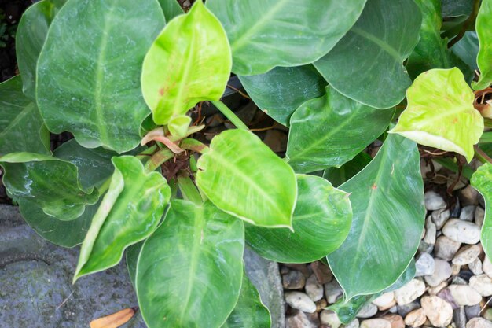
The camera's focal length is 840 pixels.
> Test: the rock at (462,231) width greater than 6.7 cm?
no
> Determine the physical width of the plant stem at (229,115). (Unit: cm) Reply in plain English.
0.9 cm wide.
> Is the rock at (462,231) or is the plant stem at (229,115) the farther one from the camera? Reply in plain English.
the rock
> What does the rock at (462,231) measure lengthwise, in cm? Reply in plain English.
Roughly 5.3 cm at its longest.
